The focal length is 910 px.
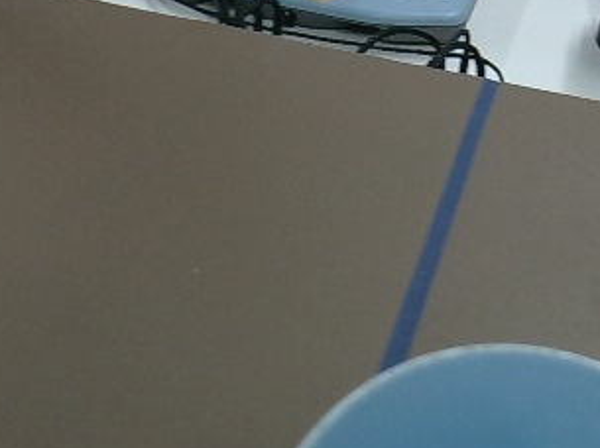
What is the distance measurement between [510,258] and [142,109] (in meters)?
0.22

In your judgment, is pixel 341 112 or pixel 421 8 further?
pixel 421 8

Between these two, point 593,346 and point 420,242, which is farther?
point 420,242

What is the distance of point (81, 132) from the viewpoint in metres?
0.50

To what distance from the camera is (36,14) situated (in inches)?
22.82

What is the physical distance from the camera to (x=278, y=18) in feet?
2.41

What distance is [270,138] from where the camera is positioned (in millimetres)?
502

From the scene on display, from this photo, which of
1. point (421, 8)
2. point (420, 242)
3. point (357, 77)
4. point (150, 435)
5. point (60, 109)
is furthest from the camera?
point (421, 8)

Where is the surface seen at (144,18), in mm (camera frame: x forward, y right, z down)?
(582, -95, -127)

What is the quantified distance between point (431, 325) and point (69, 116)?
0.763 feet

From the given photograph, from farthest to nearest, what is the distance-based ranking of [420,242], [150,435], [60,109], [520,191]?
[60,109] → [520,191] → [420,242] → [150,435]

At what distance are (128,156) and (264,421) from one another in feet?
0.59

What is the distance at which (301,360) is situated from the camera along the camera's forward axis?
39.1cm

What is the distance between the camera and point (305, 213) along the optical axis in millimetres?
460

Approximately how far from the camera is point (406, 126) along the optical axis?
51.5cm

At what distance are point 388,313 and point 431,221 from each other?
0.07 metres

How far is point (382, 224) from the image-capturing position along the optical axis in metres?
0.46

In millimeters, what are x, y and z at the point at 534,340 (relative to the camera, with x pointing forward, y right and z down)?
(402, 106, 53)

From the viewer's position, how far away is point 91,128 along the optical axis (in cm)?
50.2

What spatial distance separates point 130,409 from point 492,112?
27.7 centimetres

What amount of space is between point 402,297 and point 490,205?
8.5 cm

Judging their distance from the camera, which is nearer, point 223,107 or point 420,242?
point 420,242

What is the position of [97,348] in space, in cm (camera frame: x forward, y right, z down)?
(39.4, -8.4, 5.3)
